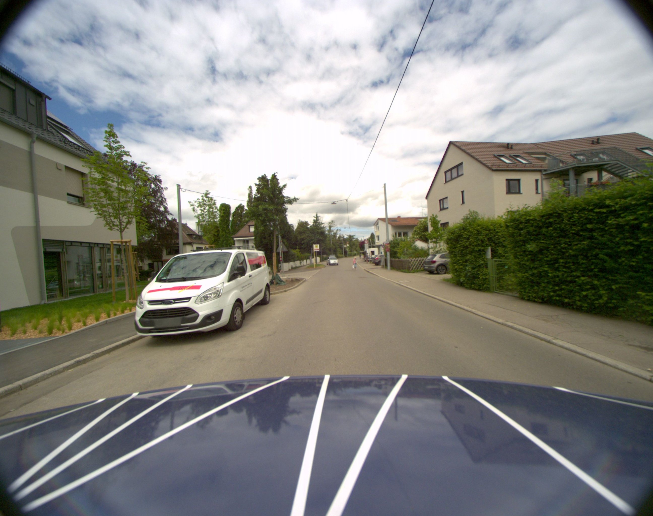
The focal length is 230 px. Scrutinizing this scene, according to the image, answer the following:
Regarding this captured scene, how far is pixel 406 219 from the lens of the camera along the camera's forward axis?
178 feet

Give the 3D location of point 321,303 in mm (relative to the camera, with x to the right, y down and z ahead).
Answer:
(-241, 1595, 8440)

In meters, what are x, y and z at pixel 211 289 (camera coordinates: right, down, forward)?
(-2.42, 0.60, 4.80)

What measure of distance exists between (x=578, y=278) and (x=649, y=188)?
2.03 metres

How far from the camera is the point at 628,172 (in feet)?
67.6

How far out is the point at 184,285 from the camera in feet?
16.2

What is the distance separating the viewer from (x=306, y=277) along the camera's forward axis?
67.6ft

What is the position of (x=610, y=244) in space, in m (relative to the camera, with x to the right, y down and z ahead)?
(5.45, -0.31, 4.42)

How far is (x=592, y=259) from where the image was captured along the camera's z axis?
15.6 feet

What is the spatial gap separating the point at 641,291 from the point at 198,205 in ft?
61.6

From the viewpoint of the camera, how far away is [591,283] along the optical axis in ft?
16.2

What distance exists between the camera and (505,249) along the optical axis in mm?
8360

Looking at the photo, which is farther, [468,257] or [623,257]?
[468,257]

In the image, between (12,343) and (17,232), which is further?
(17,232)

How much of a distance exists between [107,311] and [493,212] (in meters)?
25.3

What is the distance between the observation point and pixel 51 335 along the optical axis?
5.46m

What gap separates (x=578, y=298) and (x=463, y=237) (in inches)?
165

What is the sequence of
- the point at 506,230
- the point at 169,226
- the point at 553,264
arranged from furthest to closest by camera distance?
the point at 169,226 > the point at 506,230 > the point at 553,264

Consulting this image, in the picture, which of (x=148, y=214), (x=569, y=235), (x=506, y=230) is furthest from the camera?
(x=148, y=214)

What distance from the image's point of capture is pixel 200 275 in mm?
6398

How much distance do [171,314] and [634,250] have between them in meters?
8.50

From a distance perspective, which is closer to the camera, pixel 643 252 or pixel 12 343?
pixel 643 252

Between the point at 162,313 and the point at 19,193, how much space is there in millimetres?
10551
